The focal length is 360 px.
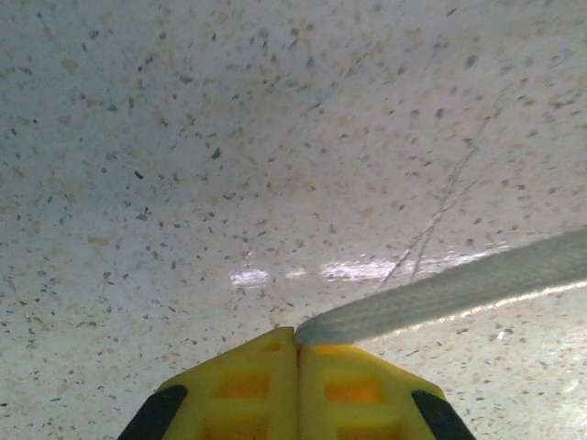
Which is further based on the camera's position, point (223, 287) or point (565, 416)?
point (565, 416)

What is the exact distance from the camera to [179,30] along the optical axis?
4.37 inches

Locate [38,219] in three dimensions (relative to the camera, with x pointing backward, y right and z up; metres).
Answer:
(-0.130, -0.094, 0.000)

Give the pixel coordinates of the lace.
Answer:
[459,289]

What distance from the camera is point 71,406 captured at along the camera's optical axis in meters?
0.163

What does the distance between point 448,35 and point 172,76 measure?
0.091 meters

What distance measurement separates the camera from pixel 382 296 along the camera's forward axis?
0.148m

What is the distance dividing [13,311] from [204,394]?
0.421ft

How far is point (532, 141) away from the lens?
0.130m

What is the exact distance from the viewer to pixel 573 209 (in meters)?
0.141

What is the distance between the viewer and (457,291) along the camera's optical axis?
0.147m

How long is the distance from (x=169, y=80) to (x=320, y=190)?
0.208 ft

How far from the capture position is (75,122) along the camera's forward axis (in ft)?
0.390

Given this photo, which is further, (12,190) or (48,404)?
(48,404)

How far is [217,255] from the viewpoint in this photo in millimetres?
139

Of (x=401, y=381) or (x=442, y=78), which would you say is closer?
(x=401, y=381)

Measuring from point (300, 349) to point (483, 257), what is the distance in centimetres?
10.5

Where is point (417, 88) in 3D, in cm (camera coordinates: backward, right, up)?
(-12.1, 4.2, 4.5)
